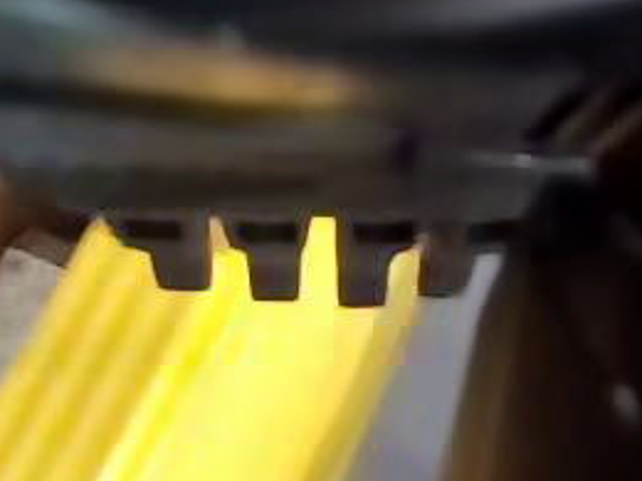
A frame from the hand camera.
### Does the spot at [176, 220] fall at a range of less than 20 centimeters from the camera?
yes

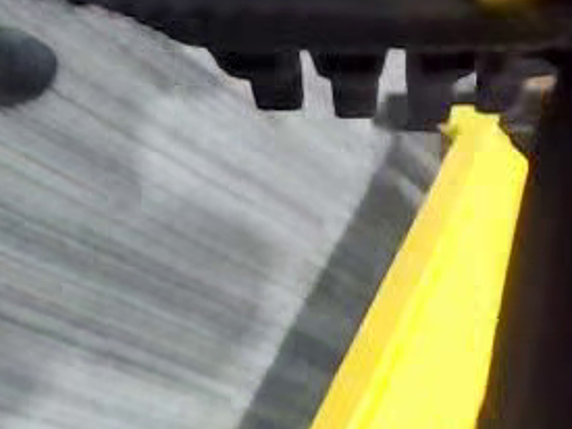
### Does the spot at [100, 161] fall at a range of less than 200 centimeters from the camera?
yes

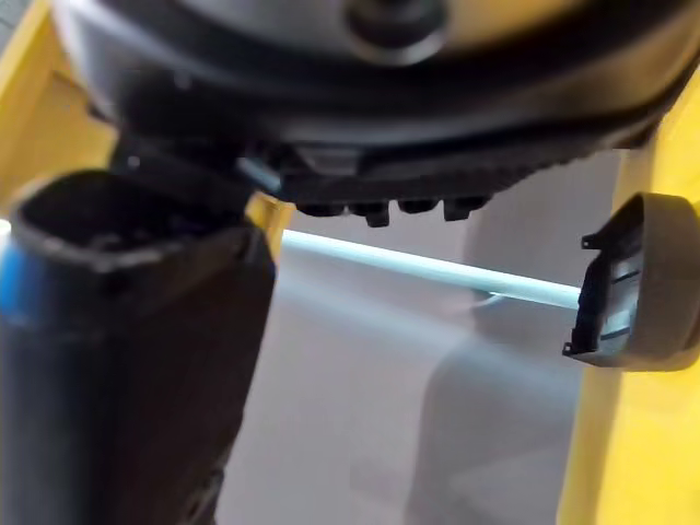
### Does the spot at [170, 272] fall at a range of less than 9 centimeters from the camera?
yes

